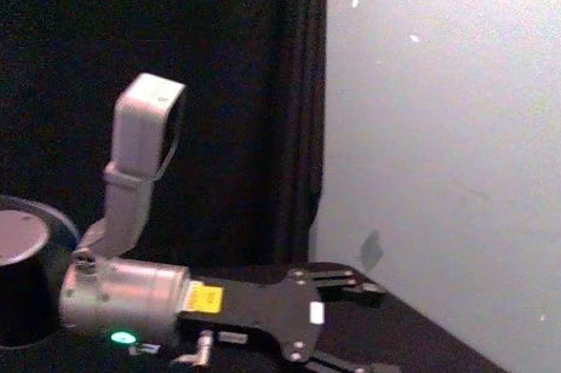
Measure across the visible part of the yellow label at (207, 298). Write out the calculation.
Actual size ≈ 2.3 cm
Endpoints: (188, 296), (222, 300)
Size in pixels = √((222 − 188)² + (300 − 296)²) = 34 px
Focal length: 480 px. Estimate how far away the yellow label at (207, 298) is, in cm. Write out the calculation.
Depth = focal length × actual size ÷ size in pixels = 480 × 2.3 ÷ 34 = 32.5 cm
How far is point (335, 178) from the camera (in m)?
0.903
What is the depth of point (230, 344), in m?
0.323
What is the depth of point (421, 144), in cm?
66.3
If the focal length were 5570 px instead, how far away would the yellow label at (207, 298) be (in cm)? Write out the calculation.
Depth = focal length × actual size ÷ size in pixels = 5570 × 2.3 ÷ 34 = 376.8 cm
